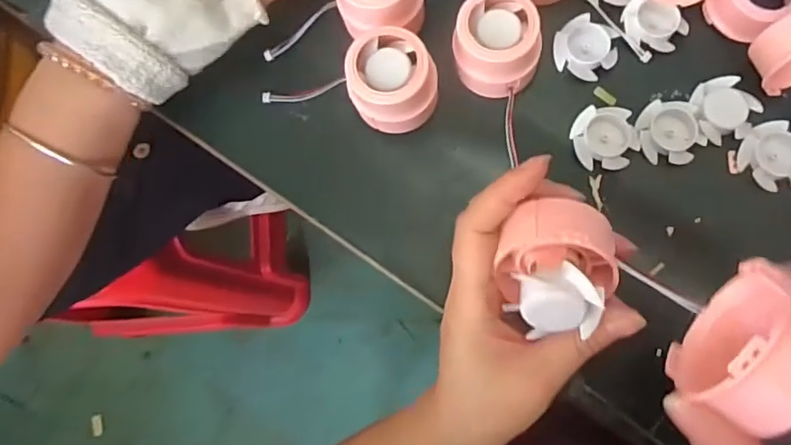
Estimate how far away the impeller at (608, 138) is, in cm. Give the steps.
Opposite edges: (569, 137), (637, 137)
Physical size ~ 4.2 cm
Size in pixels = 637 - 569 = 68 px
Focal length ~ 560 px
Distance from the camera = focal length * physical size / size in pixels = 560 * 4.2 / 68 = 34.6 cm
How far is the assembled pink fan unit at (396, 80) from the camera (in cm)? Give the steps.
Opposite edges: (392, 26), (392, 134)
Physical size ~ 6.4 cm
Size in pixels = 134 - 26 = 108 px
Distance from the camera = focal length * physical size / size in pixels = 560 * 6.4 / 108 = 33.2 cm
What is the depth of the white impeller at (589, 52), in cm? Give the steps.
Opposite edges: (585, 13), (585, 81)
Physical size ~ 4.4 cm
Size in pixels = 81 - 13 = 68 px
Distance from the camera = focal length * physical size / size in pixels = 560 * 4.4 / 68 = 36.2 cm
